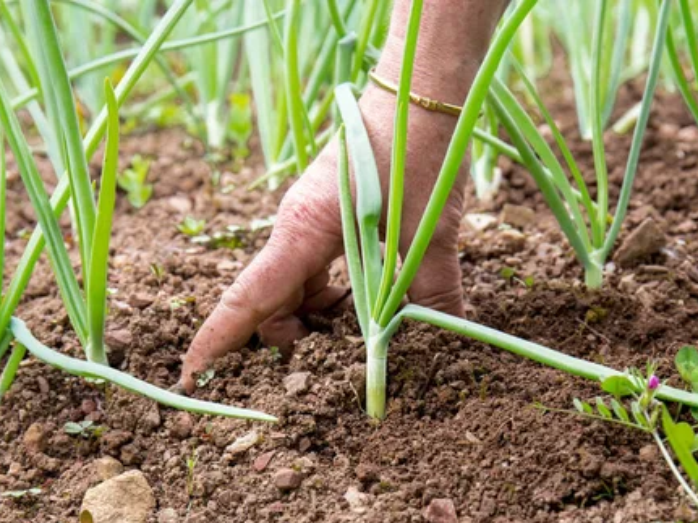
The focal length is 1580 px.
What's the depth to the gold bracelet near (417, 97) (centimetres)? 89.4
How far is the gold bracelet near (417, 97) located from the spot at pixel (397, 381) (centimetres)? 16.2
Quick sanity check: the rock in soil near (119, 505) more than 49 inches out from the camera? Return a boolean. false
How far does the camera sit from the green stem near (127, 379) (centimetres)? 88.4
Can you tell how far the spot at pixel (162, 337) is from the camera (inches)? 38.9
